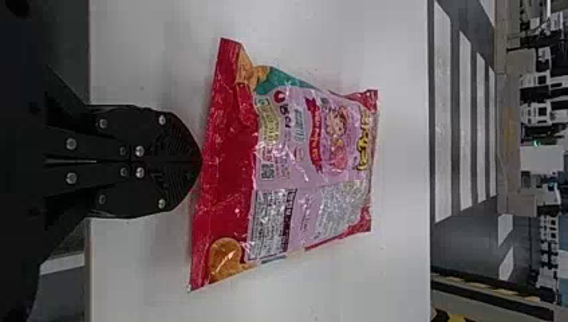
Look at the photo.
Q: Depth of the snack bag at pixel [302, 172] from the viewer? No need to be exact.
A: About 24 centimeters from the camera.
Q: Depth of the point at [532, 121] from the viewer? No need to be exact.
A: About 720 centimeters from the camera.
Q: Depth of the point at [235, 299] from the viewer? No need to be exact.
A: About 25 centimeters from the camera.
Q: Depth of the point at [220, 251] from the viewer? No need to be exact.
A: About 21 centimeters from the camera.
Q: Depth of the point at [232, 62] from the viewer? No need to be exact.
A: About 21 centimeters from the camera.
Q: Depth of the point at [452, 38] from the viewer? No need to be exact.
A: About 334 centimeters from the camera.
